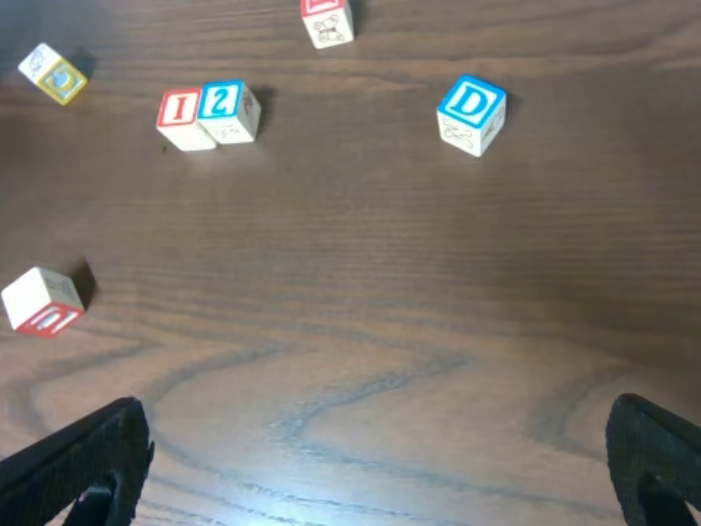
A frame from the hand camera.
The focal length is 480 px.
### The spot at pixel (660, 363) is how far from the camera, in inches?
Roughly 9.1 in

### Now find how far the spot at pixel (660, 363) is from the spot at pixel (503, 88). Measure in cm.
Roughly 18.7 cm

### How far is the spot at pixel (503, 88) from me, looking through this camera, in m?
Roughly 0.301 m

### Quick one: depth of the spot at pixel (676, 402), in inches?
Roughly 8.8 in

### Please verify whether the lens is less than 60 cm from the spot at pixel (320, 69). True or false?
True

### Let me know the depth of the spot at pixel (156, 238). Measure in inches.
Roughly 13.1 in

